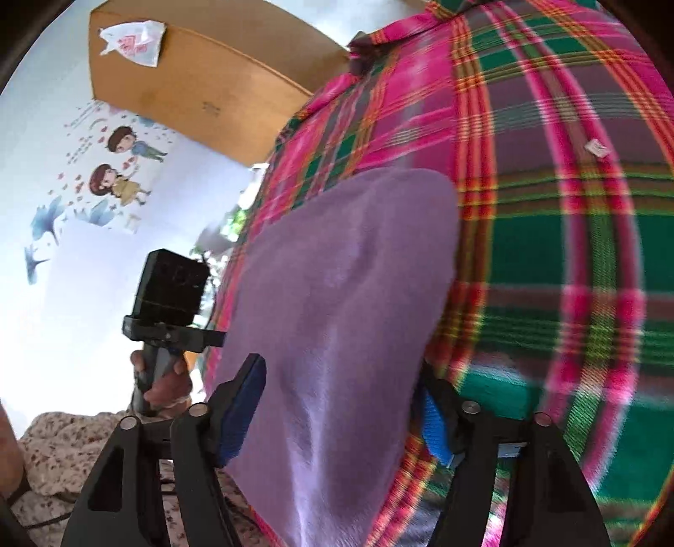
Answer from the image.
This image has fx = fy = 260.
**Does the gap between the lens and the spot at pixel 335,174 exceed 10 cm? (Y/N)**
Y

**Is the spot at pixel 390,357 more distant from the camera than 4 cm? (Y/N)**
Y

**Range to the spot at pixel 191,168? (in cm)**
131.1 cm

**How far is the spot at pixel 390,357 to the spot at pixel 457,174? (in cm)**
12.1 cm

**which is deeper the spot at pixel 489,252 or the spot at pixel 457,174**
The spot at pixel 457,174

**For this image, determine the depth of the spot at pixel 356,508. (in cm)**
9.5 cm

